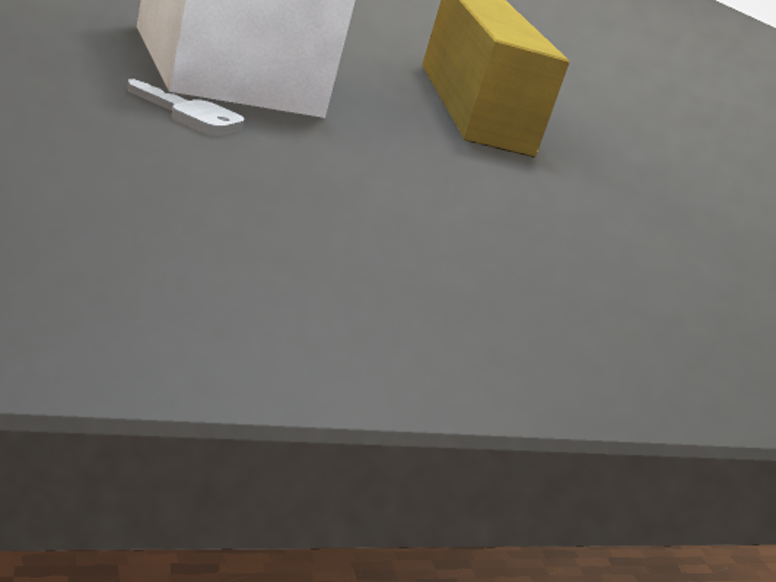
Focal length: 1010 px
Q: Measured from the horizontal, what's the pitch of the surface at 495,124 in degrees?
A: 90°.
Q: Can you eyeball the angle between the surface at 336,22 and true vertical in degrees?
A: 0°.
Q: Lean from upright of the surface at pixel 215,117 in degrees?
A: 89°.
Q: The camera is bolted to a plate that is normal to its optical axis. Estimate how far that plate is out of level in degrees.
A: 65°.
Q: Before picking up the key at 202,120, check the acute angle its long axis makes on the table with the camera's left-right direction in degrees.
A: 26°.
